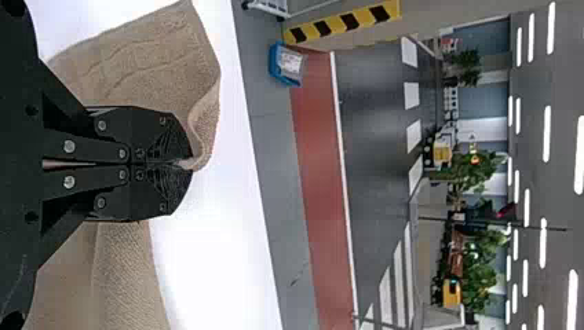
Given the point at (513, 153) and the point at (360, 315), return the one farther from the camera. the point at (513, 153)
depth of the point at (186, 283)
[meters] 0.42 meters
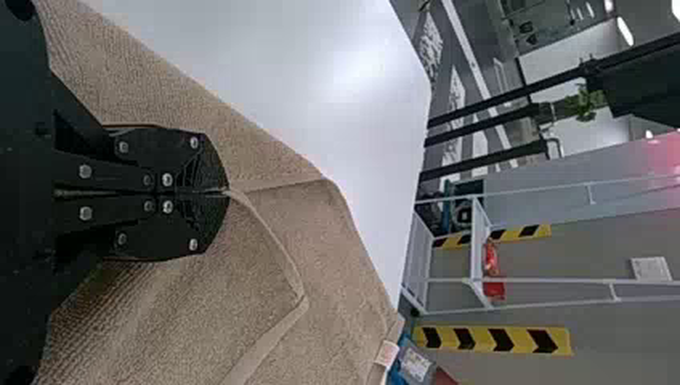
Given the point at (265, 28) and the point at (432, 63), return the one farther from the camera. the point at (432, 63)
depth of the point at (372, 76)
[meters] 0.49 meters
